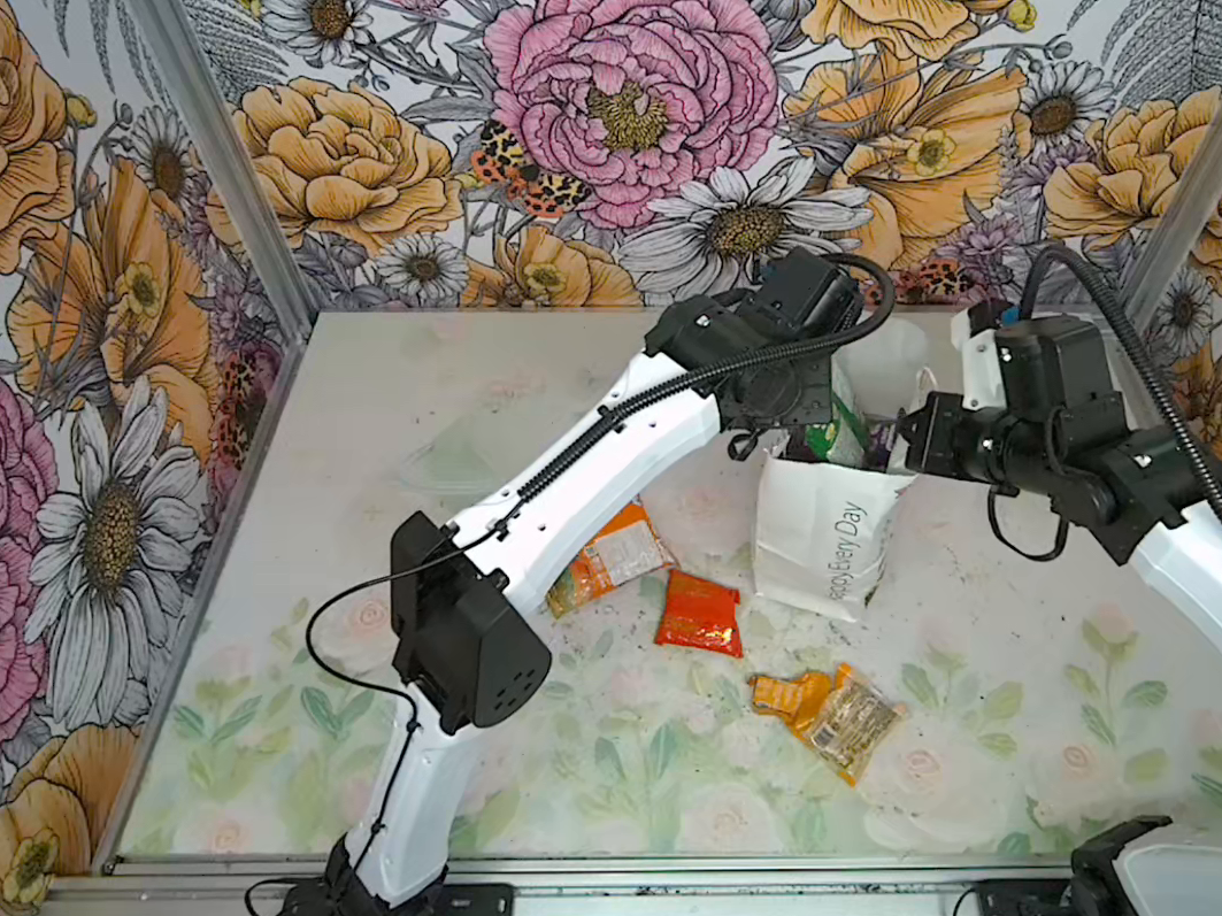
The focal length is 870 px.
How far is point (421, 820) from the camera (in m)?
0.603
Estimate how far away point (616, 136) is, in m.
1.054
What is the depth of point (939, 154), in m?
1.081
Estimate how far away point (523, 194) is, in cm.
111.1
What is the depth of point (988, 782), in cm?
84.1
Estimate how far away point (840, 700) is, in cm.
86.9
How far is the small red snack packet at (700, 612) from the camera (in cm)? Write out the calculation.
Edge pixels: (657, 606), (743, 619)
Physical size ~ 9.2 cm
Size in the image = sqrt((743 - 657)**2 + (619 - 606)**2) = 87 px
Distance from the camera = focal length * physical size / size in the image = 870 * 9.2 / 87 = 92.0 cm
